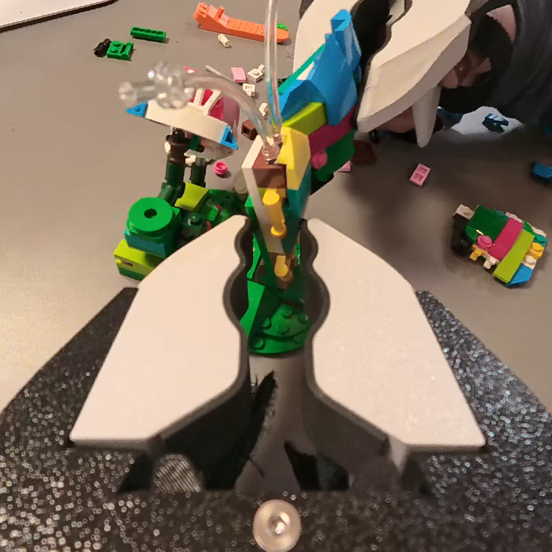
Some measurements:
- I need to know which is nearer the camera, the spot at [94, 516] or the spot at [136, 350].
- the spot at [94, 516]
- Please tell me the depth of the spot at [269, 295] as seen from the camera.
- 6.3 inches
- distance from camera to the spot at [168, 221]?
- 5.7 inches
